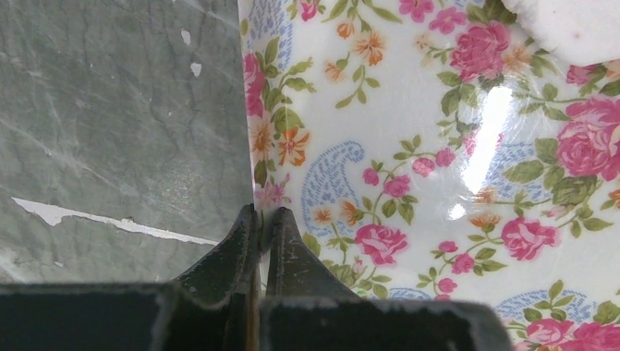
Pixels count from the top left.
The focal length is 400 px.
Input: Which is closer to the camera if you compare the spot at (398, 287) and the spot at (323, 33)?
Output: the spot at (323, 33)
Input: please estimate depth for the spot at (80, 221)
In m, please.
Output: 0.161 m
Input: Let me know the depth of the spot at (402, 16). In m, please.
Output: 0.123 m
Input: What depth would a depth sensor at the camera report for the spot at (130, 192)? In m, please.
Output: 0.155 m
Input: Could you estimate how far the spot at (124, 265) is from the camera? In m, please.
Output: 0.170 m
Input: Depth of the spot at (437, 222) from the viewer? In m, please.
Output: 0.152 m
